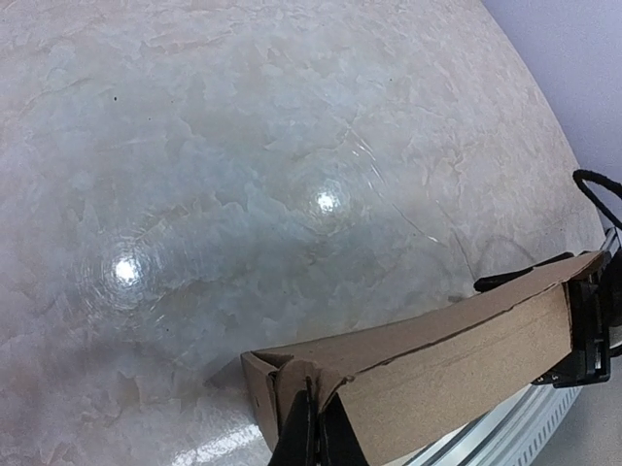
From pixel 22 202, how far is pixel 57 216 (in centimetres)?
3.0

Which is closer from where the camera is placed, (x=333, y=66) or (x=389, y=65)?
(x=333, y=66)

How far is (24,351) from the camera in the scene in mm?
145

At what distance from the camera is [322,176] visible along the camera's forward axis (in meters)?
0.256

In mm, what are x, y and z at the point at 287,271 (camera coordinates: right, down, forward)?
(-16, 25, 226)

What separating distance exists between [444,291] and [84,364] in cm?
27.2

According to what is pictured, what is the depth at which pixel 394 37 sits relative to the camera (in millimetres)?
352

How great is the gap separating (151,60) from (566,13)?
28.58 inches

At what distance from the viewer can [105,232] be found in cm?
18.5

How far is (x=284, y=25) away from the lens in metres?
0.289

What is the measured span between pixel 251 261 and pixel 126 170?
0.338 ft

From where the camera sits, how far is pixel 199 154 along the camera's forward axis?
22.3 centimetres

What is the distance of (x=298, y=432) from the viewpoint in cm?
7.0

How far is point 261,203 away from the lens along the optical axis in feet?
0.761

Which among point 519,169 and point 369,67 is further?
point 519,169

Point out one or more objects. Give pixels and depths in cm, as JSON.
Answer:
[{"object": "box", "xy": [458, 359], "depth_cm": 13.0}]

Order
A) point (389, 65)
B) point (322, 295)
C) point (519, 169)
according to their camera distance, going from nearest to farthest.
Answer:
1. point (322, 295)
2. point (389, 65)
3. point (519, 169)

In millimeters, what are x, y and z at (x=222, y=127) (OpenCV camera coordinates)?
(-65, -77, 235)
